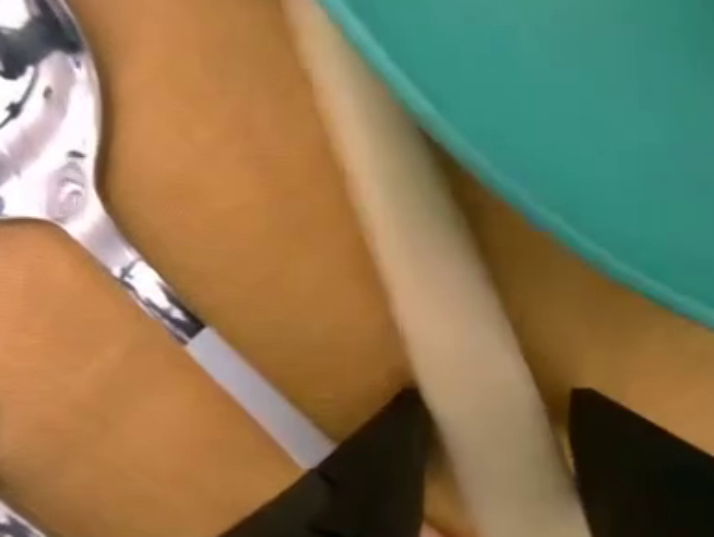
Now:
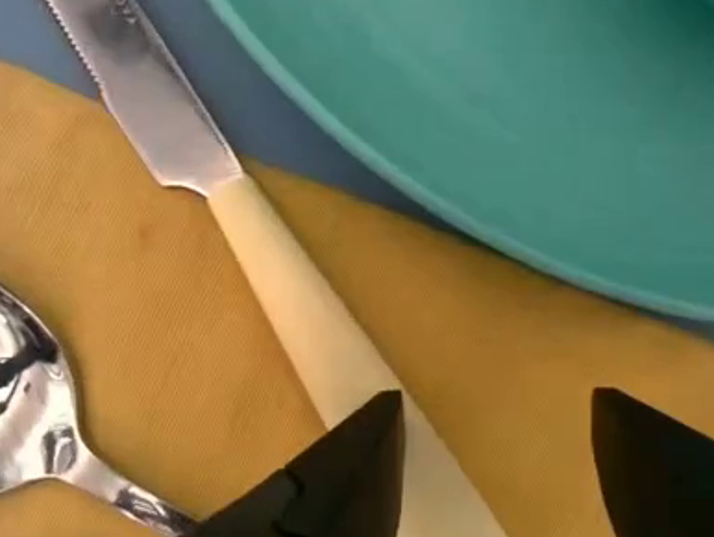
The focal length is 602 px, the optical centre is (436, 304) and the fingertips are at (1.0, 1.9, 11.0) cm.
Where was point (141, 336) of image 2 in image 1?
[192, 91]
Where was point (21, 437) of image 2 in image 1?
[31, 157]
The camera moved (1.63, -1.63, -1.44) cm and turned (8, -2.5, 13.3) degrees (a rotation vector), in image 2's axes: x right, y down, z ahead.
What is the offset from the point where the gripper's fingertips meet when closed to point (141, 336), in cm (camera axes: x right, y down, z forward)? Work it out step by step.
Same point in image 1: (192, 91)
Lens distortion: small
With the camera's turn undone = (192, 91) rotated by (-8, 2.5, -13.3) degrees = (198, 239)
Disparity in y = 239 − 336 = -97 px
Pixels from centre = 239 − 304 = -65 px
Depth = (focal length × move down − pixels from centre × move ahead) ÷ disparity = (602 × (-1.63) − (-65) × (-1.44)) ÷ (-97) = (-981.26 − 93.6) ÷ (-97) = -1074.86 ÷ (-97) = 11.1 cm
Right of the camera = (x − centre x) × depth ÷ focal length = (141 − 436) × 11.1 ÷ 602 = -5.4 cm
Down from the camera = (y − centre y) × depth ÷ focal length = (336 − 304) × 11.1 ÷ 602 = 0.6 cm
From the fingertips = (right, down, depth) − fingertips = (-5.4, 0.6, 11.1) − (1.0, 1.9, 11.0) = (-6.4, -1.3, 0.1) cm
Is that point where the fingertips would close? no
